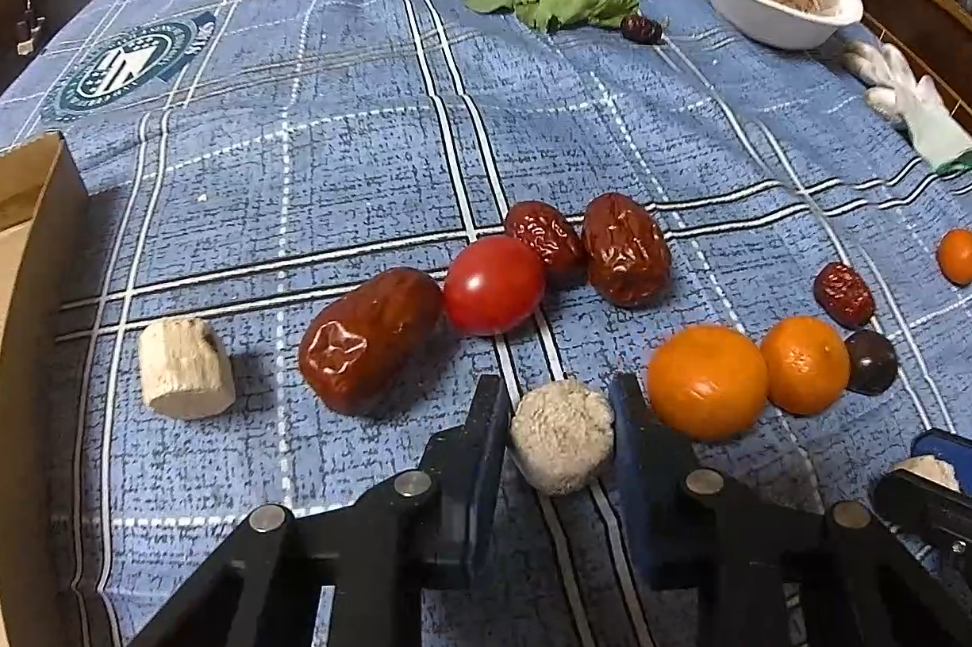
shallower of the orange near (708,377) and the blue checked cloth: orange
depth to the tomato near (492,291) (inches): 5.4
the tomato near (492,291) breadth (inches): 1.2
true distance the tomato near (492,291) to the blue checked cloth near (338,130) (inches): 4.5
